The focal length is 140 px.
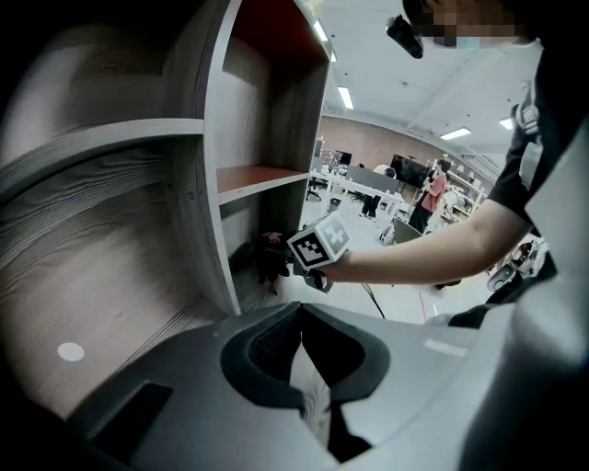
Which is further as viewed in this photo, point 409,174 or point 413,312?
point 409,174

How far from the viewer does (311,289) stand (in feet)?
1.245

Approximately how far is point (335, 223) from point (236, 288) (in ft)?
0.970

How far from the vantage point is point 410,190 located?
3695 mm

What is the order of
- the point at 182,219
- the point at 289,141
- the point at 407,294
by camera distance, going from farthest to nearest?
the point at 407,294 > the point at 289,141 > the point at 182,219

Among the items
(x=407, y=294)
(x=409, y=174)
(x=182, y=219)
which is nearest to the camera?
(x=182, y=219)

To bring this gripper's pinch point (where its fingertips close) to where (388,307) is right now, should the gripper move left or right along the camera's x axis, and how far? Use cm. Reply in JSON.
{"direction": "right", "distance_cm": 90.8}

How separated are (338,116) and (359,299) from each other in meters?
5.355

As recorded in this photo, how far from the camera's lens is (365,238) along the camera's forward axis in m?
2.207

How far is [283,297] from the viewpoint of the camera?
0.345m

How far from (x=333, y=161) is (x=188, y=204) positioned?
2575 millimetres

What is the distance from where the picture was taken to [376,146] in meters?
3.623

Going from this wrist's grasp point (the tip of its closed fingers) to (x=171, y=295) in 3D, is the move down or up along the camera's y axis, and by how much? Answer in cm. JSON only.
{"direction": "down", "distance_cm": 7.4}

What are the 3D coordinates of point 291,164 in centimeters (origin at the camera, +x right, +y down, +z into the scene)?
(-1.2, -17.8, 32.3)

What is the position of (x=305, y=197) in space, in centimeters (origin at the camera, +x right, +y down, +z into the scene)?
(2.4, -10.0, 35.5)

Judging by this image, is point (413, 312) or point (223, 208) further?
point (413, 312)

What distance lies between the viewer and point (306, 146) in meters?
0.289

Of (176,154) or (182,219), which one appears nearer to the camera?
(176,154)

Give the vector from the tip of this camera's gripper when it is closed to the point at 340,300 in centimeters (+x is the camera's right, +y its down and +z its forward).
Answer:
(11.8, 12.9, 25.1)

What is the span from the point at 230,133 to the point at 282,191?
0.190m

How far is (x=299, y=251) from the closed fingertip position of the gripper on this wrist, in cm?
12.9

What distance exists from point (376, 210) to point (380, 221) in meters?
0.437

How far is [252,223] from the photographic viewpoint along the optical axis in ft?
1.340

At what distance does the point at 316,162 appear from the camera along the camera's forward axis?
2.194 metres

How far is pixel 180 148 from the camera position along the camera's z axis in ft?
0.340

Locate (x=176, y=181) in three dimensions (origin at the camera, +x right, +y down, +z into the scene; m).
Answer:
(-0.146, -0.066, 0.132)

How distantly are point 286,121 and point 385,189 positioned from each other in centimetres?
222.9
